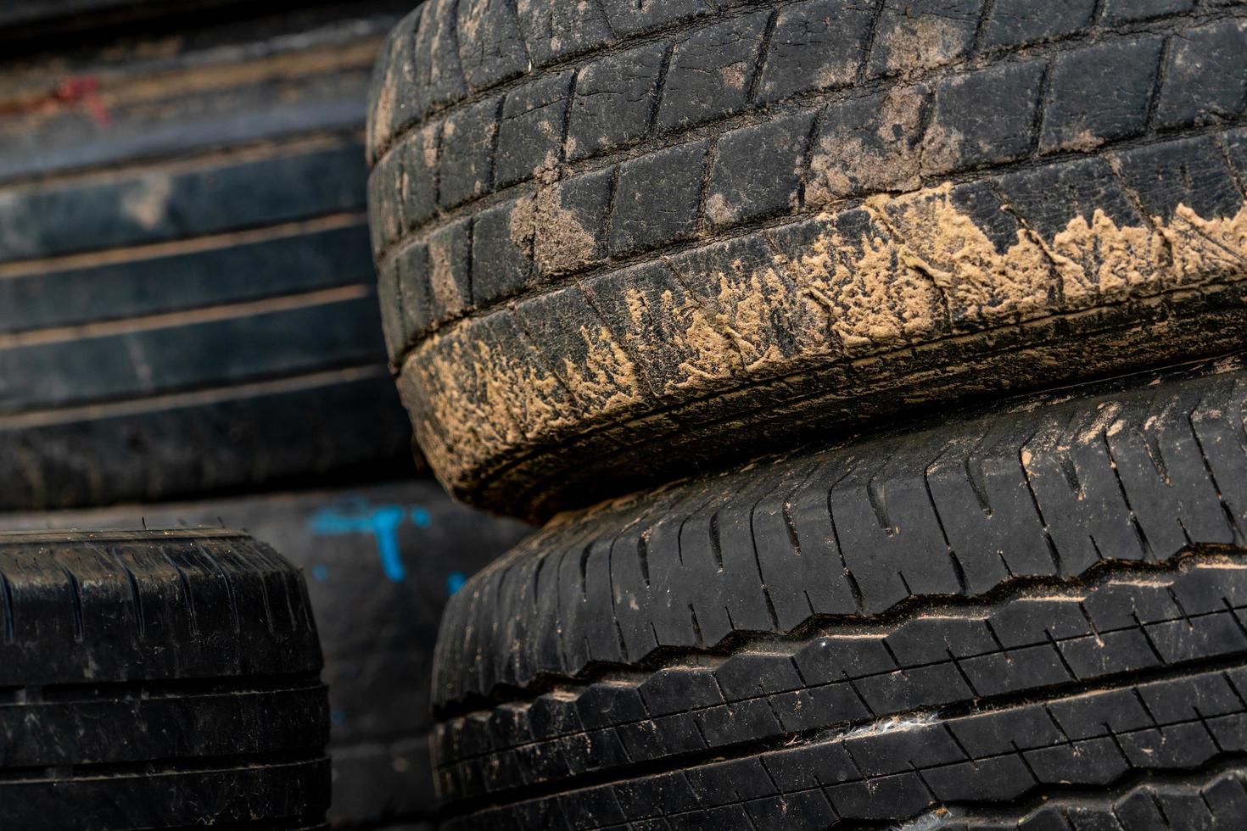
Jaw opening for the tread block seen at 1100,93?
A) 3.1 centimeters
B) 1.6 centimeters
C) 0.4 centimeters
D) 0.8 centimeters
A)
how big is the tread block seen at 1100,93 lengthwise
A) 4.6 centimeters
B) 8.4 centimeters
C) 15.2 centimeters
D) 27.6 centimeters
A)
